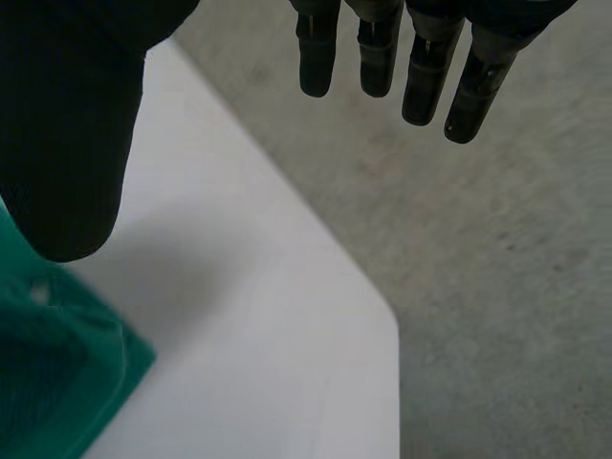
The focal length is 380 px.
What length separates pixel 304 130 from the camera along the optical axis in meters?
0.565

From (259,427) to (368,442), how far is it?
0.155 meters

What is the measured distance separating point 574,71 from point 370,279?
397 millimetres

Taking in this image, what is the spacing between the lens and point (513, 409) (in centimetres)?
66.1

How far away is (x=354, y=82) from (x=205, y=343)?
0.397 meters

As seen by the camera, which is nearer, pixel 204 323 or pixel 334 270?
pixel 204 323

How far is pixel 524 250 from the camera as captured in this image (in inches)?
21.87

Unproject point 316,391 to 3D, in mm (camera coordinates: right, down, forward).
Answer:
(14, 166, 377)

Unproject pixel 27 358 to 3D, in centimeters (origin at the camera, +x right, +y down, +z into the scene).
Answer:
(-17.1, 8.2, 23.1)

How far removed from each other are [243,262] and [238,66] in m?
0.316

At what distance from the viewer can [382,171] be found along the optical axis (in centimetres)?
56.1

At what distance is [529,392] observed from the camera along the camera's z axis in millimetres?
640

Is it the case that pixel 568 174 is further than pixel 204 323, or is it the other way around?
pixel 568 174

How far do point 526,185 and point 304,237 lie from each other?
31.9 centimetres

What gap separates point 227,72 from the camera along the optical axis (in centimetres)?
55.7

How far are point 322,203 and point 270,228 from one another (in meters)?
0.153

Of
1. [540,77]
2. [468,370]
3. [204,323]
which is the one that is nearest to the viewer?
[204,323]

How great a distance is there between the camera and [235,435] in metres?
0.282

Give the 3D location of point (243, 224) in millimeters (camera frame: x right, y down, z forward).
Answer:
(-67, -2, 427)

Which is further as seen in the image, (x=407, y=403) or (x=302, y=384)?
(x=407, y=403)

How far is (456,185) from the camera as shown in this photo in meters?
0.544

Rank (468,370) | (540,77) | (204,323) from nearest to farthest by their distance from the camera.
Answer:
(204,323) < (540,77) < (468,370)

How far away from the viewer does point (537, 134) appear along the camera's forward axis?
0.497m
